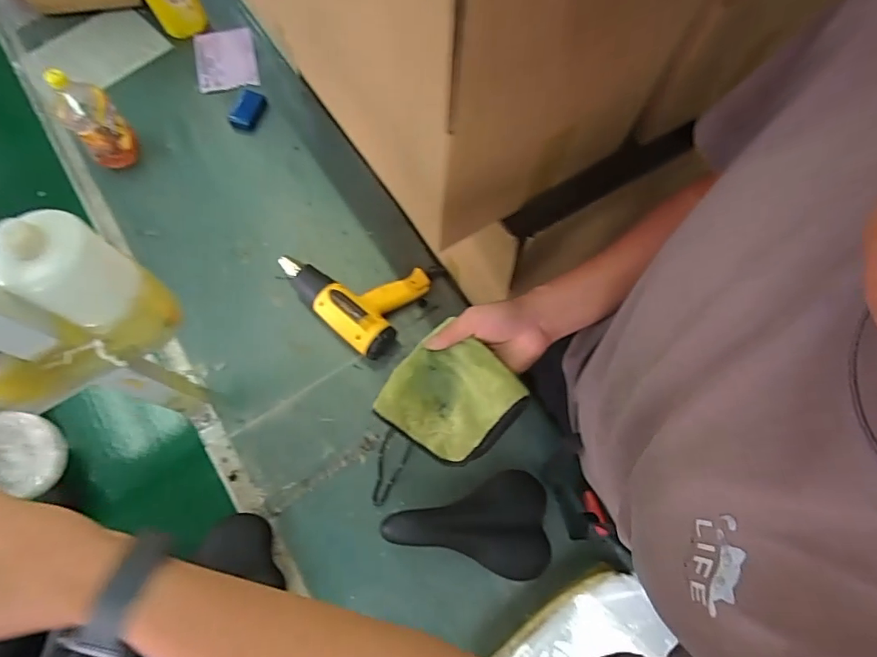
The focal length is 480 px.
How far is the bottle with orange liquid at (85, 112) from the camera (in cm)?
98.1
